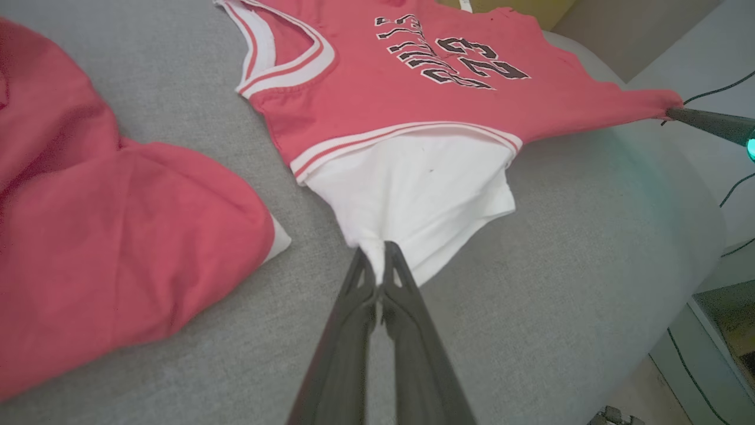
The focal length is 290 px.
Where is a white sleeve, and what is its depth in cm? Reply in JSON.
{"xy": [413, 201], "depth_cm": 13.5}
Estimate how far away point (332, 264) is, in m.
0.170
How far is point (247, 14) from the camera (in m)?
0.244
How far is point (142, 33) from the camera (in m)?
0.202
